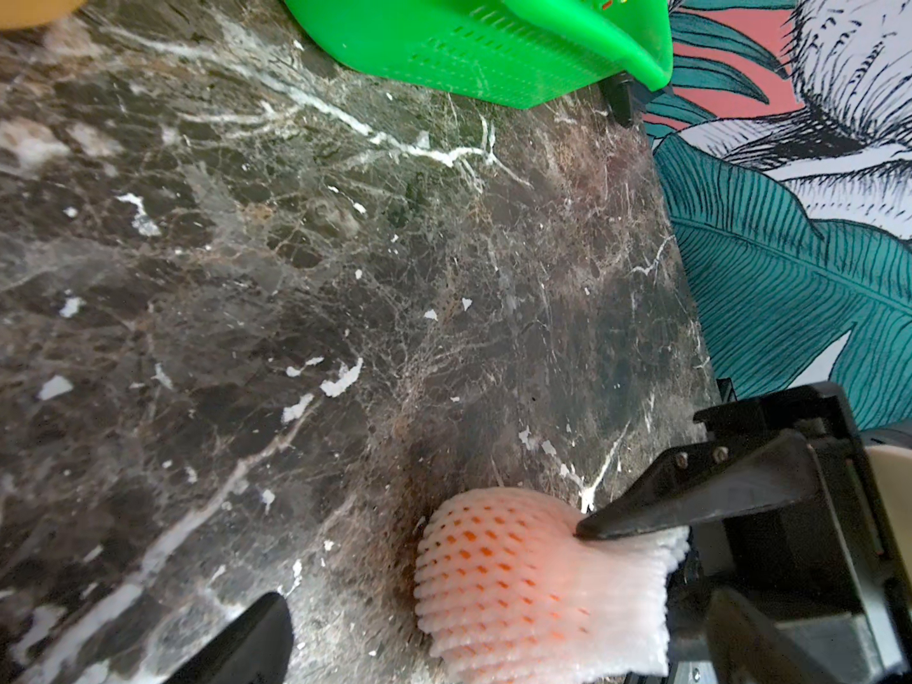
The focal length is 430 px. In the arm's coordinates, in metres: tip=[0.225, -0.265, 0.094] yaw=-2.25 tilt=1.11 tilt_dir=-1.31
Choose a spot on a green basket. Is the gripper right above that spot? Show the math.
Green basket: at (515, 54)
Going straight down, the gripper lands at: (313, 585)
Error right in the picture ≈ 0.036 m
Error up in the picture ≈ 0.214 m
Picture right, in the arm's axes = (cos(yaw), sin(yaw)) = (cos(-2.25), sin(-2.25)) = (-0.628, -0.778)
Picture up, in the arm's axes = (-sin(yaw), cos(yaw)) = (0.778, -0.628)
Move = error right × picture right + error up × picture up = 0.036 × (-0.628, -0.778) + 0.214 × (0.778, -0.628) = (0.144, -0.162) m
New position = tip + move = (0.225, -0.265) + (0.144, -0.162) = (0.369, -0.427) m
Length of the move = √(0.144² + (-0.162)²) = 0.217 m
Lined up (within 0.02 m)? 0.217 ≥ 0.02, so no
